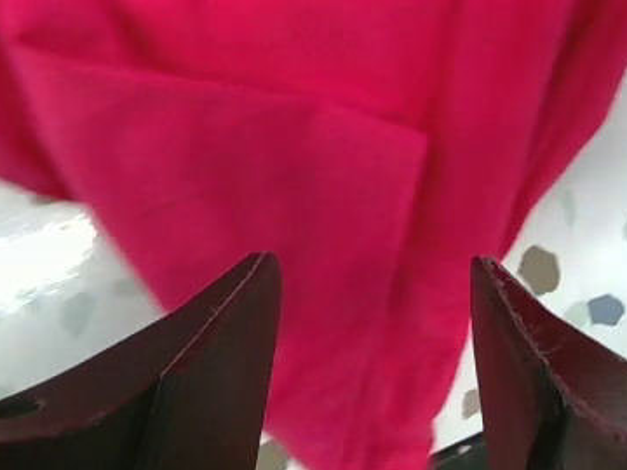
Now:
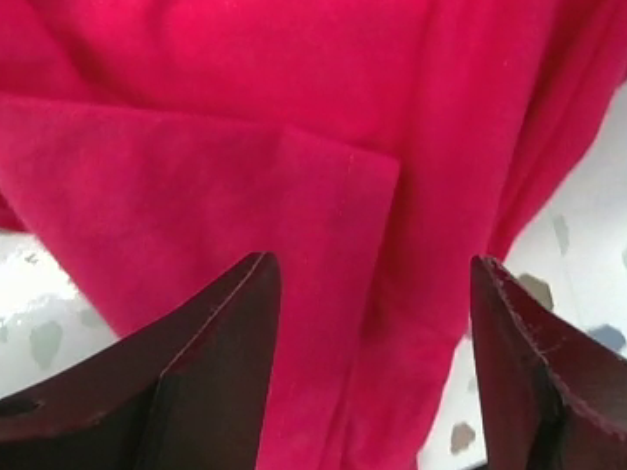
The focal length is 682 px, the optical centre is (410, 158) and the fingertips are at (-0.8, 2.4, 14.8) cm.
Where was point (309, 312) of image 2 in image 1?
[340, 279]
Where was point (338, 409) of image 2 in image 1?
[367, 373]
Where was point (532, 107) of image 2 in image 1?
[551, 86]
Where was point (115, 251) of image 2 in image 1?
[160, 219]
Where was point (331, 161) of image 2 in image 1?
[363, 134]
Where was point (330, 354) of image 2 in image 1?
[359, 319]
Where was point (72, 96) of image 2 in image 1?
[122, 64]
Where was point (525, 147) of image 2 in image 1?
[544, 123]
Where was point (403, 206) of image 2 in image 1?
[430, 177]
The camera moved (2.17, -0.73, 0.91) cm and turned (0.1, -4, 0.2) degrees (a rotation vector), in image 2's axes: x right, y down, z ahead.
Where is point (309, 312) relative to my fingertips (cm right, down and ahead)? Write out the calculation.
In image 1: (340, 279)
Lens distortion: small
Corrected for the turn = (340, 279) rotated by (-0.1, 4, -0.2) degrees = (388, 280)
Disparity in x = 388 - 309 = 79 px
Pixels from centre = 388 - 410 = -22 px
Depth = (focal length × move right - pixels from centre × move ahead) / disparity = (682 × 2.17 - (-22) × 0.91) / 79 = (1479.94 - (-20.02)) / 79 = 1499.96 / 79 = 19.0 cm
Right of the camera = (x - centre x) × depth / focal length = (309 - 410) × 19.0 / 682 = -2.8 cm
Down from the camera = (y - centre y) × depth / focal length = (312 - 158) × 19.0 / 682 = 4.3 cm
From the fingertips = (right, down, depth) - fingertips = (-2.8, 4.3, 19.0) - (-0.8, 2.4, 14.8) = (-2.0, 1.9, 4.2) cm
Would closing now pinch that exact spot? no
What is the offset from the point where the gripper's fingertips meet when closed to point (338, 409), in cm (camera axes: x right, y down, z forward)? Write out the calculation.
In image 1: (367, 373)
Lens distortion: small
Corrected for the turn = (367, 373) rotated by (-0.1, 4, -0.2) degrees = (415, 374)
Disparity in x = 415 - 338 = 77 px
Pixels from centre = 415 - 410 = 5 px
Depth = (focal length × move right - pixels from centre × move ahead) / disparity = (682 × 2.17 - 5 × 0.91) / 77 = (1479.94 - 4.55) / 77 = 1475.39 / 77 = 19.2 cm
Right of the camera = (x - centre x) × depth / focal length = (338 - 410) × 19.2 / 682 = -2.0 cm
Down from the camera = (y - centre y) × depth / focal length = (409 - 158) × 19.2 / 682 = 7.1 cm
From the fingertips = (right, down, depth) - fingertips = (-2.0, 7.1, 19.2) - (-0.8, 2.4, 14.8) = (-1.2, 4.7, 4.4) cm
Would closing now pinch that exact spot? no
